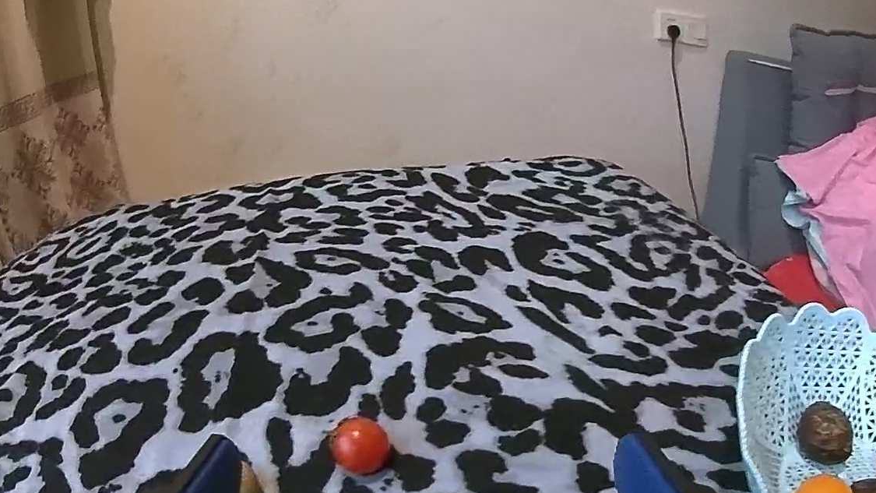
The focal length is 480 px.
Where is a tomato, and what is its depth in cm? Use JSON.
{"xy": [360, 442], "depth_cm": 21.4}
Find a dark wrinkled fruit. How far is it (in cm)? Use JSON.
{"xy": [823, 432], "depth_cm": 19.0}
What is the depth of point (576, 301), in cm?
31.8
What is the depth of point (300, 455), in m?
0.229
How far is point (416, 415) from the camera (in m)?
0.248
